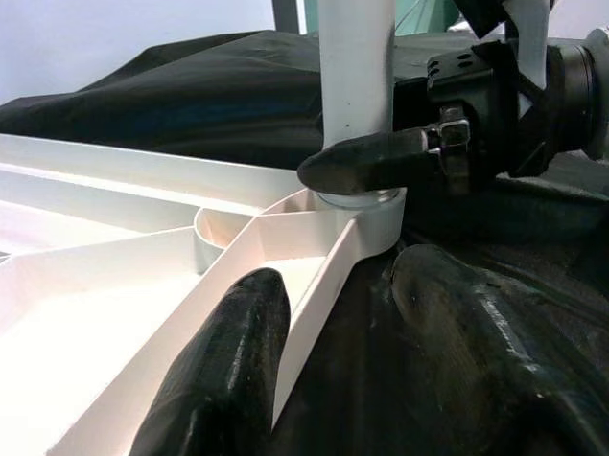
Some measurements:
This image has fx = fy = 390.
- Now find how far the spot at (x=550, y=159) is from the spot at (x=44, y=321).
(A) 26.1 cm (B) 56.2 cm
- (A)
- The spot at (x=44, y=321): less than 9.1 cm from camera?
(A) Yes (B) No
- (B)
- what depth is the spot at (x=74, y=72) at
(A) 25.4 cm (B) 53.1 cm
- (B)
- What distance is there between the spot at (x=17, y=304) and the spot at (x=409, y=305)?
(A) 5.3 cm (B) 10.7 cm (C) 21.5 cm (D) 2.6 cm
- (C)
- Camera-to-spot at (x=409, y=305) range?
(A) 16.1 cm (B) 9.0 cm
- (B)
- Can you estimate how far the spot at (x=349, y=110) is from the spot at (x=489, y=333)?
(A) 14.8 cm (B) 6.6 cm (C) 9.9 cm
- (A)
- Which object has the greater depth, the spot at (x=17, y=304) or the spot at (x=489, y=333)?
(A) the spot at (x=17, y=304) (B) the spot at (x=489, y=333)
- (A)
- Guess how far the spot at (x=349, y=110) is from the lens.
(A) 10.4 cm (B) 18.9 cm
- (B)
